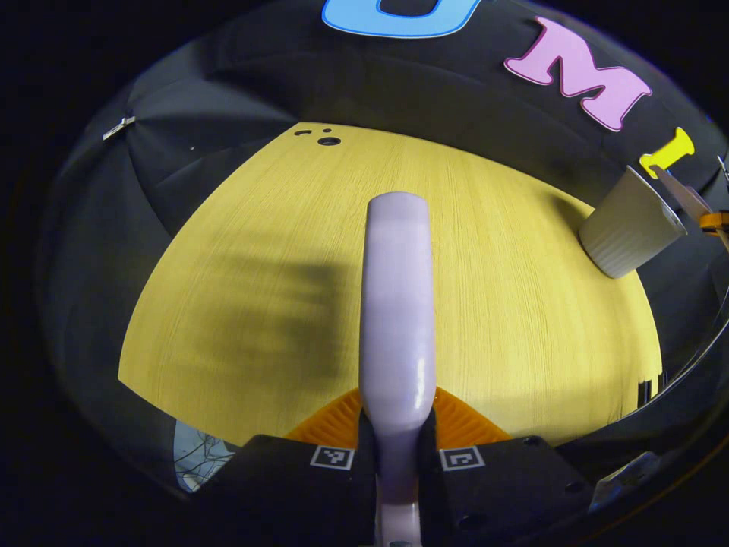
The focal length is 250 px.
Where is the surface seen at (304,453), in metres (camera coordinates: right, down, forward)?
(-0.025, 0.073, 0.063)

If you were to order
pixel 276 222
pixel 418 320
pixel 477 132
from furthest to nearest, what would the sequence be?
pixel 477 132 → pixel 276 222 → pixel 418 320

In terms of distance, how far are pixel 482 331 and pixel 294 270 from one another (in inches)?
9.47

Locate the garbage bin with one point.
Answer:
[629, 225]

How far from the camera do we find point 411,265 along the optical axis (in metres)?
0.121

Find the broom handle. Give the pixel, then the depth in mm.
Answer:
[398,305], 114 mm

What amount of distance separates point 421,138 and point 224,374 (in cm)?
66.8

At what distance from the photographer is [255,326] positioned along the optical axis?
0.791 feet

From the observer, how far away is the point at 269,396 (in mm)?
201

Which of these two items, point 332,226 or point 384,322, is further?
point 332,226

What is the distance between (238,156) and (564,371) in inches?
35.04

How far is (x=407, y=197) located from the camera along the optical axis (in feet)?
0.451

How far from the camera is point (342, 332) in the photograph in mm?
247

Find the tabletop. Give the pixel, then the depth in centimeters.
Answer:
(516,305), 28.2 centimeters

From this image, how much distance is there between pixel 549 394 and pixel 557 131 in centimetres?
63.8

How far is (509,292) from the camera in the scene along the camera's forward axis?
0.292 m

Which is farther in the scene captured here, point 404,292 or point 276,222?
point 276,222

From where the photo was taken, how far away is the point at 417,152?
0.479 metres

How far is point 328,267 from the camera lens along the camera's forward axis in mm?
291

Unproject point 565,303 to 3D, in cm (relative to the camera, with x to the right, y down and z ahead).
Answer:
(31.9, 5.4, 28.9)
